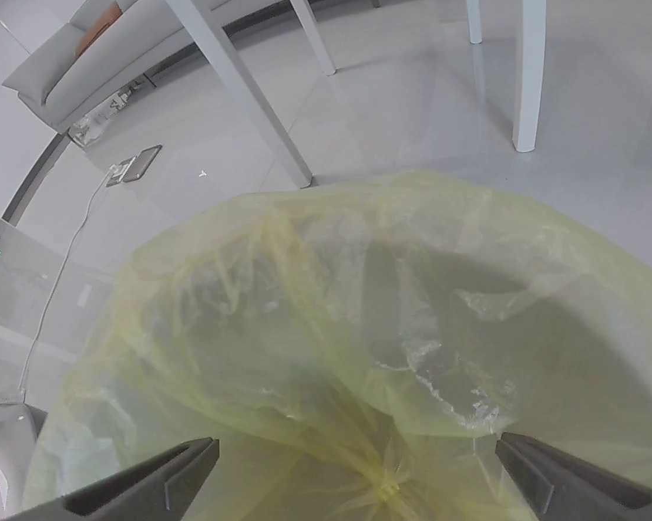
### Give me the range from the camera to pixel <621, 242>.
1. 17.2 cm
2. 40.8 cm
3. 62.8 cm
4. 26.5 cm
4

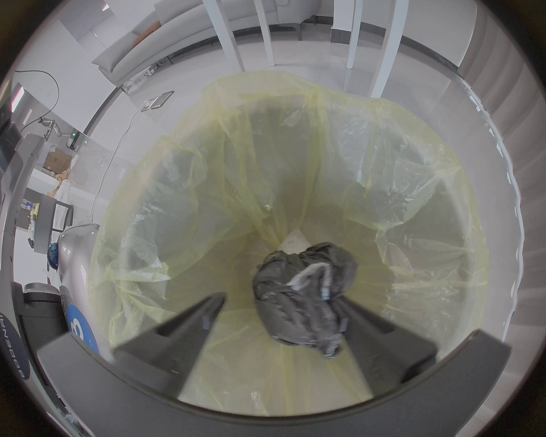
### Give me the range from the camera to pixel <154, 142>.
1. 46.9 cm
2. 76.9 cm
1

